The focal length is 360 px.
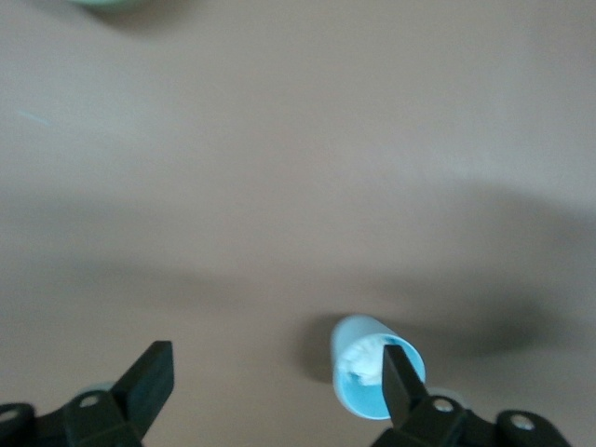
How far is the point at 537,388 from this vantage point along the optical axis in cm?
40.4

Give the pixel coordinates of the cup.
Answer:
(358,368)

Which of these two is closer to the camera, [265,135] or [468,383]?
[265,135]

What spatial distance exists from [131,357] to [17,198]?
19.4 cm

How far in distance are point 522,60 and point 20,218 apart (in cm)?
53.3

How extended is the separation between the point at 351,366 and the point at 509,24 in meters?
0.377

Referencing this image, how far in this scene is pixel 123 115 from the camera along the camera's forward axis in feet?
1.150

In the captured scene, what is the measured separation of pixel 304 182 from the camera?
36.8 cm

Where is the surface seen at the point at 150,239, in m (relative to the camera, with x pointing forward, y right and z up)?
(0.363, -0.152, -0.012)

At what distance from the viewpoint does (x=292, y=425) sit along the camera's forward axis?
39.1cm

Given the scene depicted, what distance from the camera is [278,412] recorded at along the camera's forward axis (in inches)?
15.29

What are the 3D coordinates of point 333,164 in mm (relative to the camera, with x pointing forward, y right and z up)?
(368, 34, 64)

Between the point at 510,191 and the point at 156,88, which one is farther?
the point at 510,191

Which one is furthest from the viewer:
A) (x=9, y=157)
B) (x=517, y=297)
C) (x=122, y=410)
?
(x=517, y=297)

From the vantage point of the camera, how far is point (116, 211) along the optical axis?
0.359 meters

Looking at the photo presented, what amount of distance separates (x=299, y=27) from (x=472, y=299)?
33.6 centimetres

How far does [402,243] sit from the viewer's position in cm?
38.0

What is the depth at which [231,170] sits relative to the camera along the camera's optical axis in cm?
36.2
